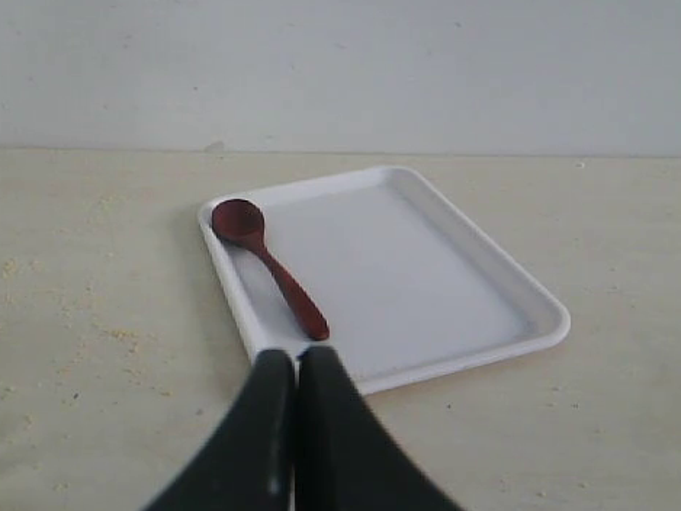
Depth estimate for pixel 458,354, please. 44.2 cm
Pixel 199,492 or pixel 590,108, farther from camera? pixel 590,108
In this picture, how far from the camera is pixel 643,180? 63.0 cm
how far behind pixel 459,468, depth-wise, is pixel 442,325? 9.5 cm
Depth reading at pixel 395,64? 64.2 cm
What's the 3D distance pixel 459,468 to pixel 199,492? 31.5 cm
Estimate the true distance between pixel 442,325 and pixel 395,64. 28.0 cm
